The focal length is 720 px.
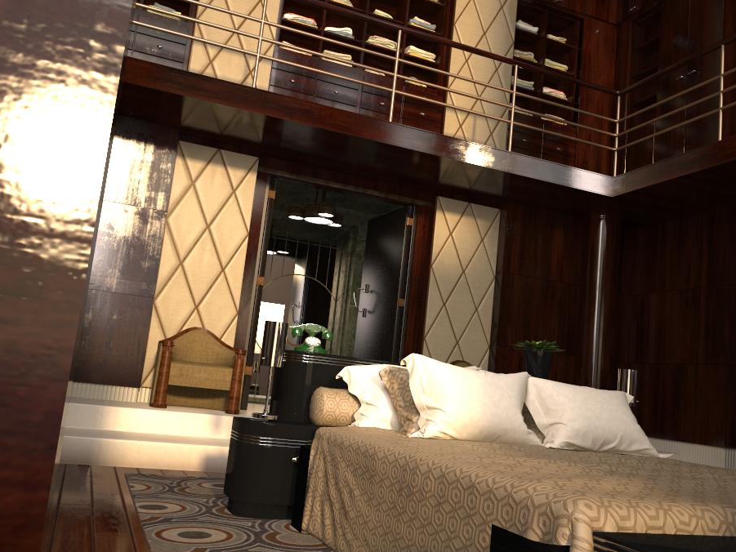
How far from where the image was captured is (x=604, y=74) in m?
6.77

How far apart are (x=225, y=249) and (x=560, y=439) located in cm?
325

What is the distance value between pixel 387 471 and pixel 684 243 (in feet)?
15.4

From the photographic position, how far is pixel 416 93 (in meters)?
6.04

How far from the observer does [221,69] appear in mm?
5392

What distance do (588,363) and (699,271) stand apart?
114 centimetres

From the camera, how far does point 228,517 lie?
2.71m

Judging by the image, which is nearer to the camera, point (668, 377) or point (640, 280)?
point (668, 377)

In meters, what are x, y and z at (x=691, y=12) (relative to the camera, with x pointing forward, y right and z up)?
(6.01, 2.70, 2.20)

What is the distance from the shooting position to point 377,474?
213 centimetres

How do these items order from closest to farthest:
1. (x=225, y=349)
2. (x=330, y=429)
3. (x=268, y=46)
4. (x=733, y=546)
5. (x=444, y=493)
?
(x=733, y=546)
(x=444, y=493)
(x=330, y=429)
(x=225, y=349)
(x=268, y=46)

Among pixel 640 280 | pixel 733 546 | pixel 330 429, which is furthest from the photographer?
pixel 640 280

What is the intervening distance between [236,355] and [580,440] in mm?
2643

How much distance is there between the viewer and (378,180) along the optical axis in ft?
19.4

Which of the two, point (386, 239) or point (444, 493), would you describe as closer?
point (444, 493)

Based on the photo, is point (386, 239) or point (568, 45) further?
point (568, 45)

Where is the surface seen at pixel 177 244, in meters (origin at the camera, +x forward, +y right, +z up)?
(5.15, -1.35, 0.22)

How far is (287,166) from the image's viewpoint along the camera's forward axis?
18.5 ft

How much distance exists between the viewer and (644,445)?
9.00 ft

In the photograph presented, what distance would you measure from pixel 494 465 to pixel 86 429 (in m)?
3.05

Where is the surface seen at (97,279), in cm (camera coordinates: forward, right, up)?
(484, -180, -2)

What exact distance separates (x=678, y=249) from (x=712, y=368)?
1.06 meters

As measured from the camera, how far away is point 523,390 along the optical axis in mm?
2719
